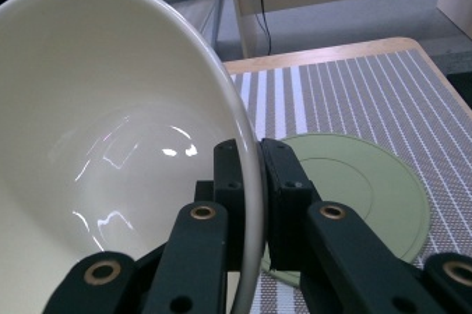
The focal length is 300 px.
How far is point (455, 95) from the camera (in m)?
0.32
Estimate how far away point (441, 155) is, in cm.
26.6
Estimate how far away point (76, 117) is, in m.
0.17
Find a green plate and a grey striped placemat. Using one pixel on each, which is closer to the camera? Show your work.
Green plate: pixel (362, 177), depth ≈ 26.2 cm
Grey striped placemat: pixel (377, 98), depth ≈ 34.2 cm
Comparison: 26.2 < 34.2
Closer: green plate
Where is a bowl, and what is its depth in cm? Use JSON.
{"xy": [87, 108], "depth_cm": 16.8}
